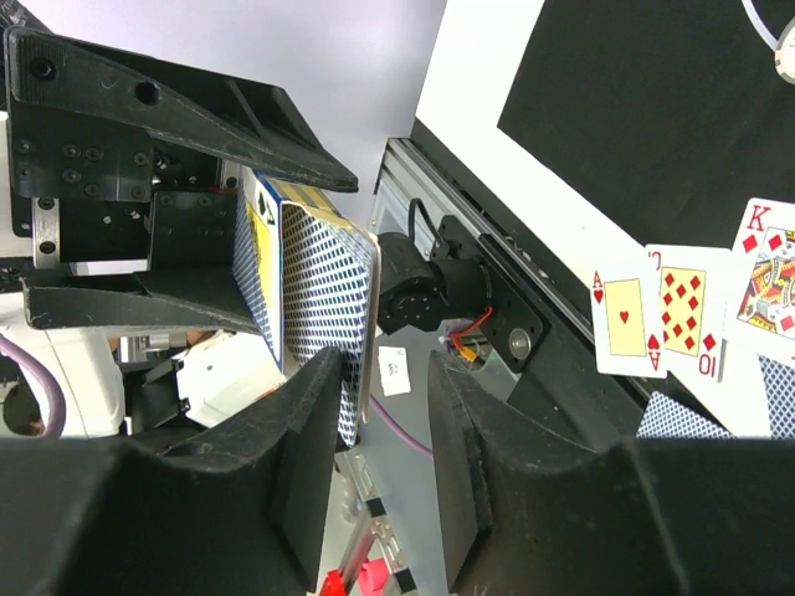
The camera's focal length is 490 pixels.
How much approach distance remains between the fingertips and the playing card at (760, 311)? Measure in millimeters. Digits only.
97

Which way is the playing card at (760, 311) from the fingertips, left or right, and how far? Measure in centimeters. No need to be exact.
right: 22

